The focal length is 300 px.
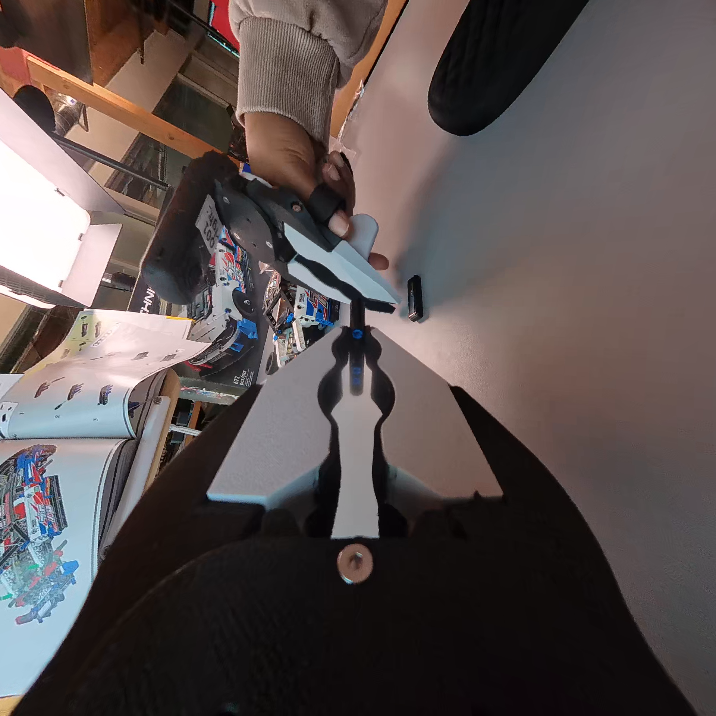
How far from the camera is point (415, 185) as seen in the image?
0.286 meters

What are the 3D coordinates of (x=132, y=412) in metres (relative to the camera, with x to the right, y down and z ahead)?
(-0.324, 0.078, 0.432)

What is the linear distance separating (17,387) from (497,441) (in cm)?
62.9

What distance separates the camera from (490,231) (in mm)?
191

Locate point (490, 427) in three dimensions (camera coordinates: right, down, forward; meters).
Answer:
(0.036, 0.019, 0.081)

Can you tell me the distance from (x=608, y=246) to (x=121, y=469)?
52.1 centimetres

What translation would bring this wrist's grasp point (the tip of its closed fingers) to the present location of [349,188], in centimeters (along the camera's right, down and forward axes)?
(-0.7, -12.8, 10.1)

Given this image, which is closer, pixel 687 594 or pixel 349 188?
pixel 687 594

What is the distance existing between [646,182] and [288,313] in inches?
12.75

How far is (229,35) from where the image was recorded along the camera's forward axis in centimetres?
72.7

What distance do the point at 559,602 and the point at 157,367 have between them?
527 mm

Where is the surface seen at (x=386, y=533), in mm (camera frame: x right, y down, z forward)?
(19, 117, 199)

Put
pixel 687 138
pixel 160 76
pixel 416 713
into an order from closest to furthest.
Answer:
pixel 416 713 < pixel 687 138 < pixel 160 76

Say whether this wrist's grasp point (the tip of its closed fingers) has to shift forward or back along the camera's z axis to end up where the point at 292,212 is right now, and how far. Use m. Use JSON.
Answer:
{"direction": "forward", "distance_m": 0.051}

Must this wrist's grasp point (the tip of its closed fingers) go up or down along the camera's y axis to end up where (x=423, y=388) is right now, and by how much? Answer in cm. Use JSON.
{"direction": "down", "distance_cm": 2.4}

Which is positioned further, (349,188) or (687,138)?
(349,188)

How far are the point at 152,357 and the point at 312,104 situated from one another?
45.7cm

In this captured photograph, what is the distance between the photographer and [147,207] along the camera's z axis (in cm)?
408.7

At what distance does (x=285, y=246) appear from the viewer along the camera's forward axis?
255 mm

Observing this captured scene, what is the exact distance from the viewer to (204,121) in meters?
4.967

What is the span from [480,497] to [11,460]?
1.791ft

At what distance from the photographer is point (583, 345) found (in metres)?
0.129

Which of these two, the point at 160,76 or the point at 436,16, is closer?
the point at 436,16

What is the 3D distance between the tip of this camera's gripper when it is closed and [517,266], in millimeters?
97

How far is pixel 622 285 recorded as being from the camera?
123 millimetres

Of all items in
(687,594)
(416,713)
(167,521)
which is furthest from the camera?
(687,594)

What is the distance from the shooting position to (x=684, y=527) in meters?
0.092
